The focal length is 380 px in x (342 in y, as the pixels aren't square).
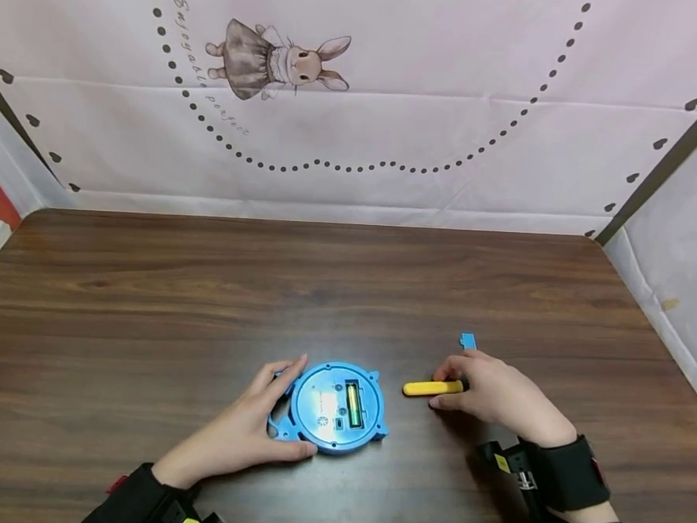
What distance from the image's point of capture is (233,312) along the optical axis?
526 mm

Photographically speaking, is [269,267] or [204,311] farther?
[269,267]

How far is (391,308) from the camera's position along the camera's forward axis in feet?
1.845

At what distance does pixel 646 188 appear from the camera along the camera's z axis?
647 millimetres

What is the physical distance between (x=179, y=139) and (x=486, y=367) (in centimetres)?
51.2

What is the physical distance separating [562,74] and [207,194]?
1.754 feet

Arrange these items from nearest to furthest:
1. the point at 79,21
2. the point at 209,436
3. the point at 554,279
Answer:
the point at 209,436
the point at 79,21
the point at 554,279

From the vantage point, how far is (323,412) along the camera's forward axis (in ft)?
1.389

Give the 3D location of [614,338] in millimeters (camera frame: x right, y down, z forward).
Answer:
(376, 121, 569)

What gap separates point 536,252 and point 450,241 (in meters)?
0.144

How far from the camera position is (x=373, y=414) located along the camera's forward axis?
43.0 centimetres

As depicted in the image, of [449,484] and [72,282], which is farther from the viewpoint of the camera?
[72,282]

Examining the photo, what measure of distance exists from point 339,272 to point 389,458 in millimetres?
288

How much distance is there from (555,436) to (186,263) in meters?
0.518

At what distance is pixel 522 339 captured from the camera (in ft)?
1.800

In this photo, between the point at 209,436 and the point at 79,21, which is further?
the point at 79,21

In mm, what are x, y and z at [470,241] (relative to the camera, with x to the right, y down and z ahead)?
(214, -39, 692)

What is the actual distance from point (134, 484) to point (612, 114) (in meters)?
0.751

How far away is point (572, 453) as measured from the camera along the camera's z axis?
333mm

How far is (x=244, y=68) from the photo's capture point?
0.463 metres

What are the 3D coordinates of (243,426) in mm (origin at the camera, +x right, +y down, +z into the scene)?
(-105, 182, 372)

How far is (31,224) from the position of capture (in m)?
0.601

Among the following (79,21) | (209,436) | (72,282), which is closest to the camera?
(209,436)
